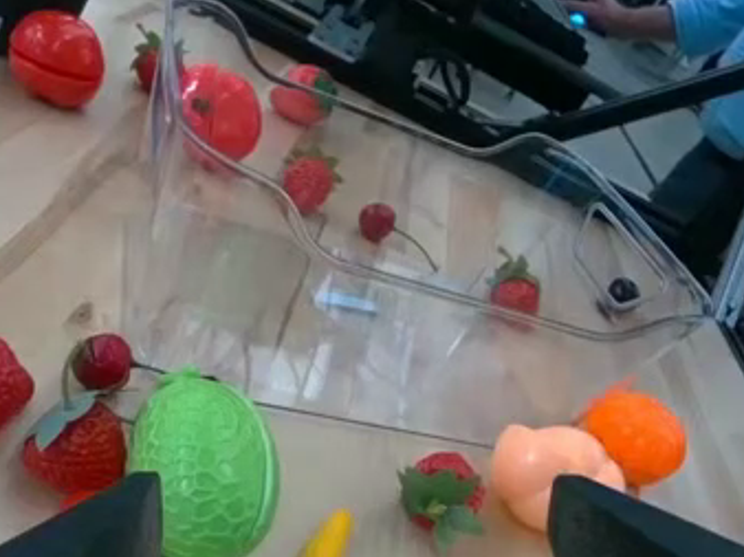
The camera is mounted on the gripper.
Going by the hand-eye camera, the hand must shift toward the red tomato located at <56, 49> up.
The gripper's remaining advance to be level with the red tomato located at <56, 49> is 11.4 inches.
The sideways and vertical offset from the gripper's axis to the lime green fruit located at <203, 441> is 1.4 inches to the left and 1.3 inches down.
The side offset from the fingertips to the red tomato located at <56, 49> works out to 5.1 inches to the left.
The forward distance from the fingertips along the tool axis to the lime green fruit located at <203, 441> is 3.6 inches.
